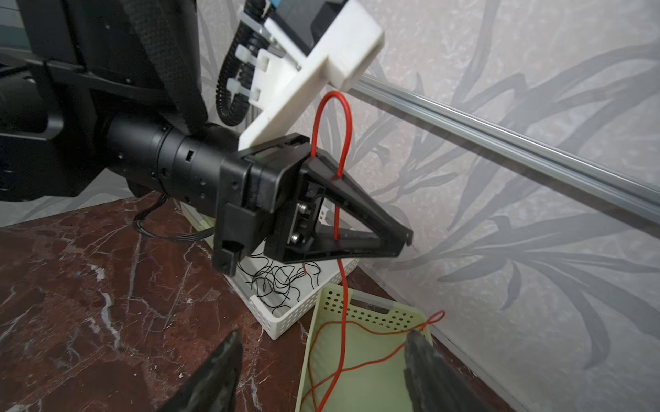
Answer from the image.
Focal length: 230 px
The camera is separated from the green basket at pixel (371, 316) by 46.8 cm.
The camera's distance to point (461, 329) comes out to 50.6 cm.
Straight-line distance, the white basket at pixel (285, 323) to the green basket at pixel (371, 316): 17.4 cm.
Judging by eye, point (550, 154) is 30.7 cm from the camera.
From the camera's viewpoint, the farther of point (317, 258) and the white basket at pixel (285, 323) is the white basket at pixel (285, 323).
